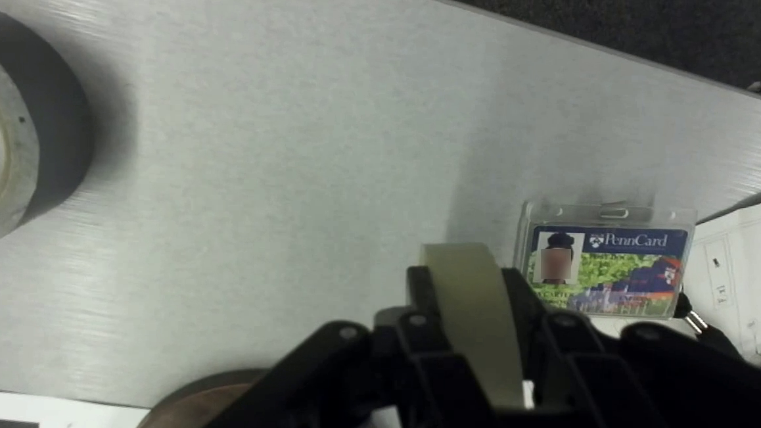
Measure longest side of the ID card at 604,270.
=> around 8.8 centimeters
